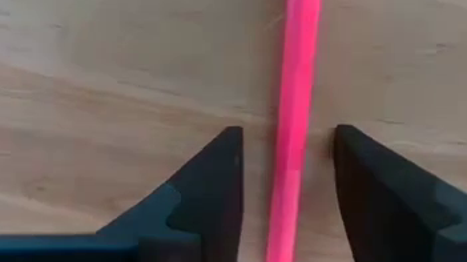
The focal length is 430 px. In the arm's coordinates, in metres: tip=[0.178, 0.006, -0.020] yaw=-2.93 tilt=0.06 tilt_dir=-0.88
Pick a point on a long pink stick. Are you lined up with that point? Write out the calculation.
Long pink stick: at (302, 51)
Spot straight below the gripper: (295, 143)
Offset right in the picture: about 0.001 m
Offset up in the picture: about 0.026 m
Picture right, in the arm's axes = (cos(yaw), sin(yaw)) = (cos(-2.93), sin(-2.93)) = (-0.978, -0.210)
Picture up, in the arm's axes = (-sin(yaw), cos(yaw)) = (0.210, -0.978)
Move = offset right * picture right + offset up * picture up = 0.001 * (-0.978, -0.210) + 0.026 * (0.210, -0.978) = (0.004, -0.026) m
New position = tip + move = (0.178, 0.006) + (0.004, -0.026) = (0.182, -0.020) m
Distance to move = sqrt(0.004^2 + (-0.026)^2) = 0.026 m
Lined up (within 0.02 m)? 0.026 >= 0.02, so no
